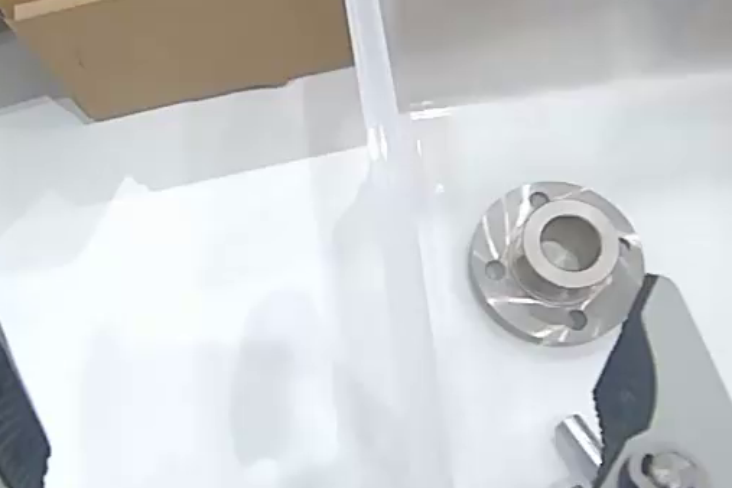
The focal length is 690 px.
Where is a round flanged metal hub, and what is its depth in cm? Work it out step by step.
Position in the image: (556, 262)
Endpoints: (522, 336), (589, 190)
Span in pixels = sqrt((589 - 522)^2 + (336 - 190)^2) = 161 px
Real span ≈ 5.3 cm
Distance from the camera = focal length * real span / span in pixels = 690 * 5.3 / 161 = 22.7 cm
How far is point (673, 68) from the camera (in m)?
0.250
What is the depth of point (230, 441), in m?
0.230
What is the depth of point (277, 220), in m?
0.254
